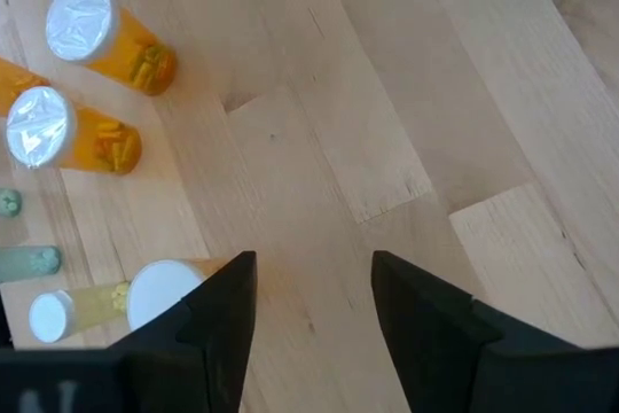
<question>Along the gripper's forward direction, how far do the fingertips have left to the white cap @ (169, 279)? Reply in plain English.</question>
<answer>Around 5.2cm to go.</answer>
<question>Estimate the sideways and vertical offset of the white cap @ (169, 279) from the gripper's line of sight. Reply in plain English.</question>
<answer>You'd go 6.4cm left and 3.5cm down.</answer>
